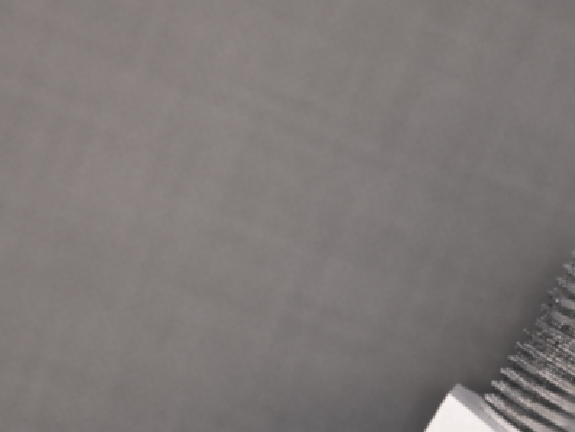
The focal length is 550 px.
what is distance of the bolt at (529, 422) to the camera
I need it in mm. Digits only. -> 101
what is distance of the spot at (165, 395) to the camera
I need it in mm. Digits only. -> 118
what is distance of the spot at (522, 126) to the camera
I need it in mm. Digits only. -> 117
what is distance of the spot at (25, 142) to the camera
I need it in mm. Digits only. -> 113
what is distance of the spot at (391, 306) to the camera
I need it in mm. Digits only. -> 119
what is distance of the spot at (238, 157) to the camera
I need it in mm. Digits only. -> 115
